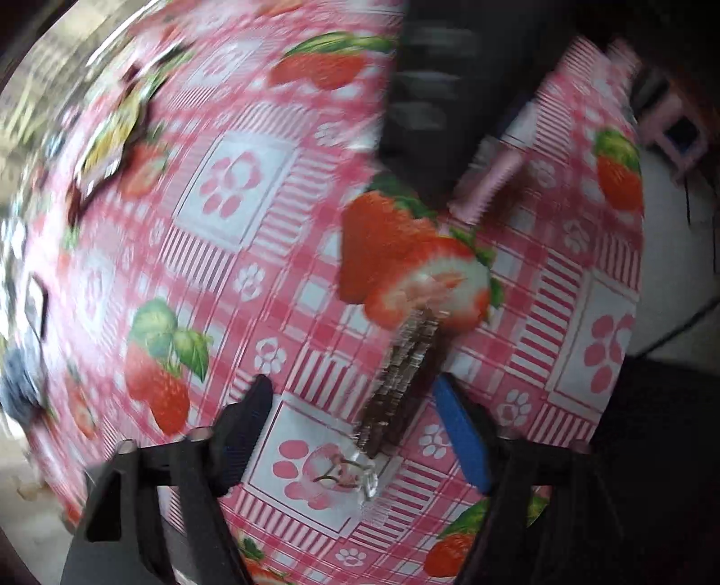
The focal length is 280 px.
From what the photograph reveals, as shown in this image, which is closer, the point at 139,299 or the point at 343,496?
the point at 343,496

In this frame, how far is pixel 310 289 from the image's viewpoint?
0.443 ft

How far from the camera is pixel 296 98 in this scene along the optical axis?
0.150 m

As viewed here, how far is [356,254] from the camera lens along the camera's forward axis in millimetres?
133

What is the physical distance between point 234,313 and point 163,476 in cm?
9.6

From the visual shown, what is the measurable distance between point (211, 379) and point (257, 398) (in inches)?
2.47

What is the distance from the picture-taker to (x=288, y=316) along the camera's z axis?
135 millimetres

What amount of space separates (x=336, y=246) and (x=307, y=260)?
0.054 ft

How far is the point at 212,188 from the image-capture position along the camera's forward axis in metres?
0.150

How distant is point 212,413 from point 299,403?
0.194 feet

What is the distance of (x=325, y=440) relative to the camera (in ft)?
0.420

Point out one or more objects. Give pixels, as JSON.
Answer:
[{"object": "clear-wrapped brown snack bar", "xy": [400, 386]}]

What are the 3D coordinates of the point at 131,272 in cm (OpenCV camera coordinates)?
(-17.0, -2.6, 15.9)

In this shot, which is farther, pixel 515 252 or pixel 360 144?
pixel 360 144

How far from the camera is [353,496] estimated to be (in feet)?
0.402

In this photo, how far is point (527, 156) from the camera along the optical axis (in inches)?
4.72

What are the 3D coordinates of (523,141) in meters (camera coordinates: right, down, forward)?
(0.100, -0.098, 0.121)

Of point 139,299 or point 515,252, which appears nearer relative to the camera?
point 515,252
